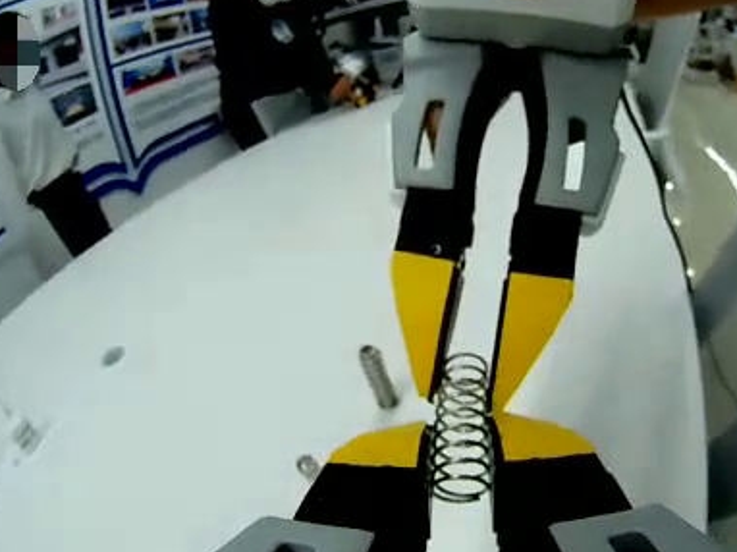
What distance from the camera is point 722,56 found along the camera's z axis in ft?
9.03

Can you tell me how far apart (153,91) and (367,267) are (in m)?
2.22

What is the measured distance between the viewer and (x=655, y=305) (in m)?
0.29

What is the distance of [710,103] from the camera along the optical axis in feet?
8.89

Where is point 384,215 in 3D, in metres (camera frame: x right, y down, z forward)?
(0.023, -0.087, 0.584)

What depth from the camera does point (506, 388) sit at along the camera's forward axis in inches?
4.69

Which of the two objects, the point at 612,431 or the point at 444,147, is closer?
the point at 444,147

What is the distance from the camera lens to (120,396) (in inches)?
15.03

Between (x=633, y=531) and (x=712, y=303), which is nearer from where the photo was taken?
(x=633, y=531)

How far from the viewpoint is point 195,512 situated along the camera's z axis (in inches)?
9.94

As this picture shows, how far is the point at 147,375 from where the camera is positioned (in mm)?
403

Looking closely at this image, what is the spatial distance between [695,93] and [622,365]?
4664mm

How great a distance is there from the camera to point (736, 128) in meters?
2.17

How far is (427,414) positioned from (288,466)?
110 mm

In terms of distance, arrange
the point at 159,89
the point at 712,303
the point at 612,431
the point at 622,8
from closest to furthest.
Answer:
the point at 622,8
the point at 612,431
the point at 712,303
the point at 159,89

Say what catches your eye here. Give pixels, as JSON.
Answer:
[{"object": "spring", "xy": [458, 437]}]

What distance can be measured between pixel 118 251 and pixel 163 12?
1.95 meters

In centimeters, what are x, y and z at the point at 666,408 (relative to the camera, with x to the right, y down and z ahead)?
(19.5, 9.8, 21.4)
